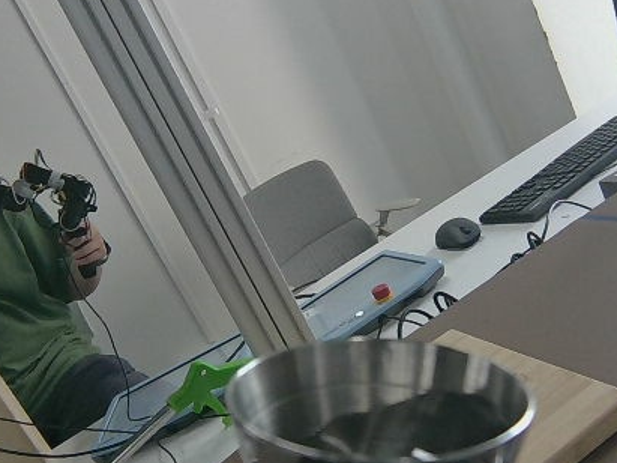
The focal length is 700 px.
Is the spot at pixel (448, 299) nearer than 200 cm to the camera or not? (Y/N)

Y

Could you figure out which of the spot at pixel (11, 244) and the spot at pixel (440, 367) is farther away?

the spot at pixel (11, 244)

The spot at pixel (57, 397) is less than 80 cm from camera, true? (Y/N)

N

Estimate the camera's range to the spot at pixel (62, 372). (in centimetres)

150.7 cm

